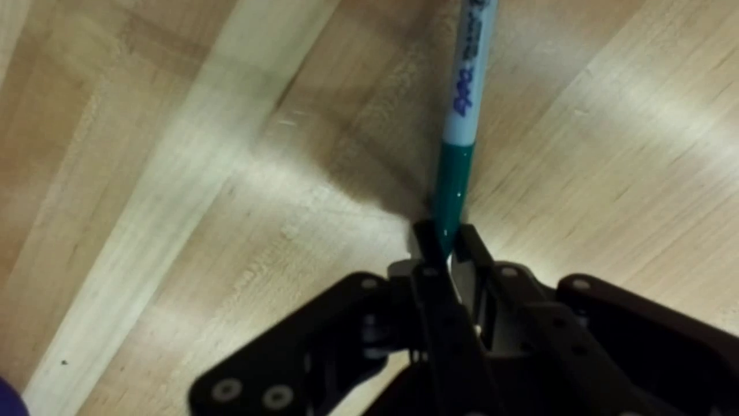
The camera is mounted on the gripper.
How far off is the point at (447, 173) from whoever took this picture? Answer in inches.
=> 5.8 in
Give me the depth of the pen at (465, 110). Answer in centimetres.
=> 13.5 cm
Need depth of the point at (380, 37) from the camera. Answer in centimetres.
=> 13.9 cm
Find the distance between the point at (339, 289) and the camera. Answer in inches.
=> 4.6 in
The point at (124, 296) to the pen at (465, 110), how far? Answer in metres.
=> 0.160 m
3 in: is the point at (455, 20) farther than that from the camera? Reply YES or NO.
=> YES
